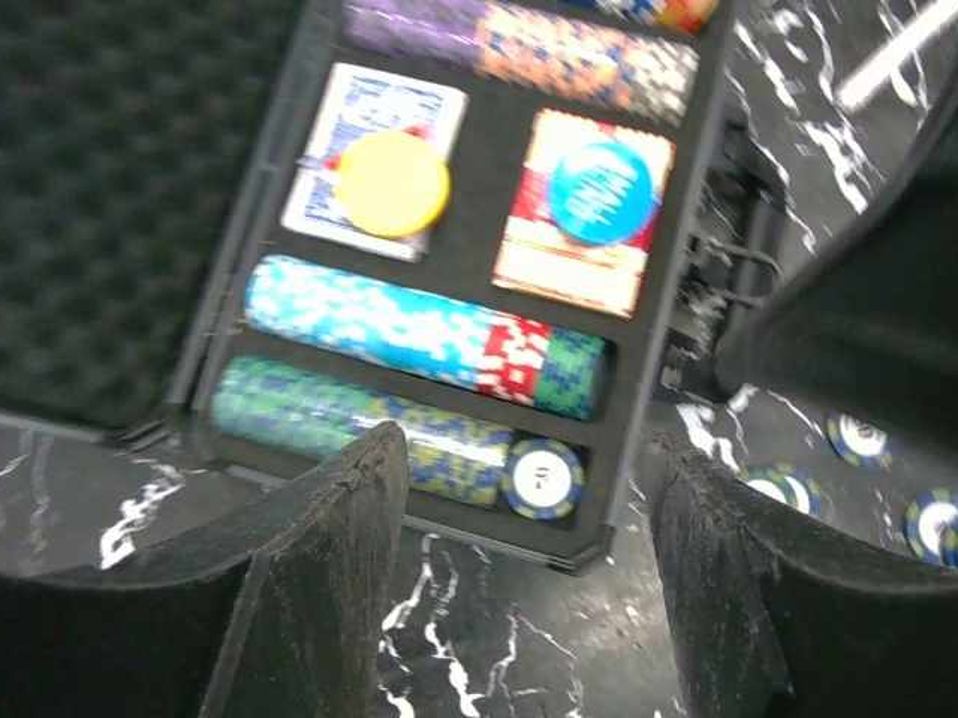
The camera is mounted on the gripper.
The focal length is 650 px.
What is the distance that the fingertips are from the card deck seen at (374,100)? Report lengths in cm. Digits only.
24.0
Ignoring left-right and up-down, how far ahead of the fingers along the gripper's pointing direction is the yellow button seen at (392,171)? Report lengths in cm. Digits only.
17.8
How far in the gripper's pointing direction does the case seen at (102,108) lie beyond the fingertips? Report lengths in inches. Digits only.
8.0
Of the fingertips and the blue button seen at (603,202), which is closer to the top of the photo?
The blue button seen at (603,202)
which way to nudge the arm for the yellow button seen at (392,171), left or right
left
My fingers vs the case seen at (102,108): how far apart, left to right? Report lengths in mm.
left by 200
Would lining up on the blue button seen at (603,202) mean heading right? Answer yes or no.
Yes
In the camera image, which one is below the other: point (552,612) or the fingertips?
Point (552,612)
